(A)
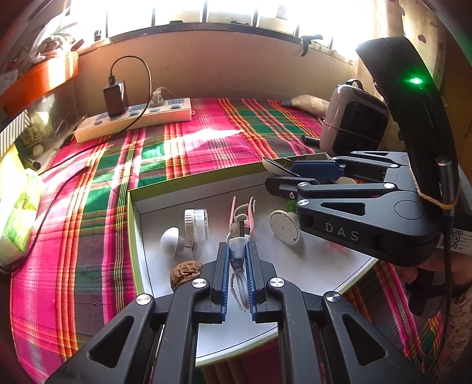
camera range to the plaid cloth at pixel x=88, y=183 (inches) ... 7.3
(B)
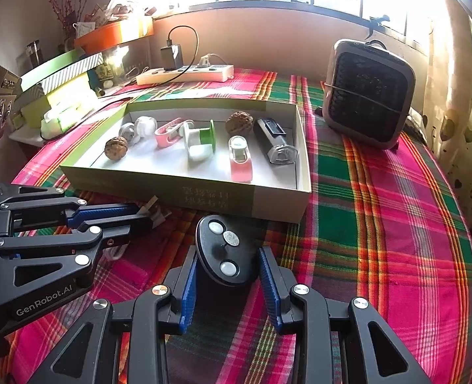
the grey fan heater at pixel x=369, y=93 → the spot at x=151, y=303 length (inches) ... 10.8
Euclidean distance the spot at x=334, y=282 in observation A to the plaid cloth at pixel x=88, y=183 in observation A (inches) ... 12.3
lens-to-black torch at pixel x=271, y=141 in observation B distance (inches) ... 7.4
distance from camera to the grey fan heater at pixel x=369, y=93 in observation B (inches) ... 7.1
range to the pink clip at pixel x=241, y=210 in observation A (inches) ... 6.6
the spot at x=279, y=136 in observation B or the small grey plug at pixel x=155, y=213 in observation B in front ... small grey plug at pixel x=155, y=213 in observation B
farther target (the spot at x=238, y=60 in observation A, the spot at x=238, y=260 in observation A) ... spot at x=238, y=60 in observation A
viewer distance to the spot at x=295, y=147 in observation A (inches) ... 10.9
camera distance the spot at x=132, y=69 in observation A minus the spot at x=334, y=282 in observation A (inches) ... 7.6
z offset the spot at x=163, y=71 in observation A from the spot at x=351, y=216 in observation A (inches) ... 11.7
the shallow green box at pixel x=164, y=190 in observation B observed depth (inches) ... 5.7
